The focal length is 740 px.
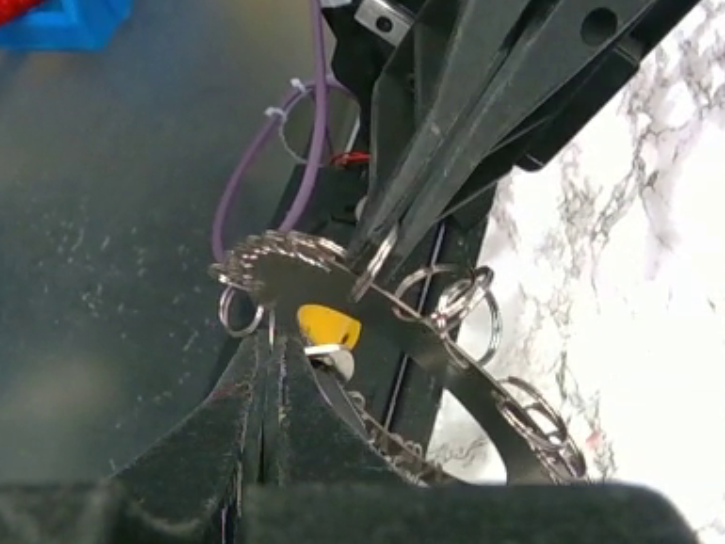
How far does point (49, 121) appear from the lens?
0.676m

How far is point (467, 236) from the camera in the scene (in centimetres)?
52.9

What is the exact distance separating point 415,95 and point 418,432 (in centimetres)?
29.9

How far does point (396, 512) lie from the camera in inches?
1.33

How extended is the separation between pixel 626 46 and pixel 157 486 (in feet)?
0.614

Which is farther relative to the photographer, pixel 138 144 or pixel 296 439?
pixel 138 144

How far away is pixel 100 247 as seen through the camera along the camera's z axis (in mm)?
584

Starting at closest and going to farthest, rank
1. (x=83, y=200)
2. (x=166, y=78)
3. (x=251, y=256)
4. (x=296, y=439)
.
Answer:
(x=296, y=439) < (x=251, y=256) < (x=83, y=200) < (x=166, y=78)

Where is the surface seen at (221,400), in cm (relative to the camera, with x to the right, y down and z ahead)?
(-2.1, 1.9, 11.0)

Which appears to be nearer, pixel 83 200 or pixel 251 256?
pixel 251 256

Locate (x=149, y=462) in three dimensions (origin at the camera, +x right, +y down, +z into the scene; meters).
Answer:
(-0.025, 0.023, 0.087)

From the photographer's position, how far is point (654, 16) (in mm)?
209

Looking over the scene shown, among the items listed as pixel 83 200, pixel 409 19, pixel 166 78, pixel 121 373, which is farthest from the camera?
pixel 166 78

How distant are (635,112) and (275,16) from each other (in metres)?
0.333

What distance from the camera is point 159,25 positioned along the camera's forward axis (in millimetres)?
714

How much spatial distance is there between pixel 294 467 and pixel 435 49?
0.157 metres

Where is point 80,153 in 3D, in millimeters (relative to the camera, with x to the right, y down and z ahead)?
(-254, -107, 645)

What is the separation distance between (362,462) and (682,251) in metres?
0.452

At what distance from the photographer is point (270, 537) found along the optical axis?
3.5cm

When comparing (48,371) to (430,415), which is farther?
(48,371)

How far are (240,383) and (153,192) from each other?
51.3 cm

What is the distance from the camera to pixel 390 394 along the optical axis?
1.569ft

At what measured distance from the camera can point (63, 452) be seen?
1.632 feet
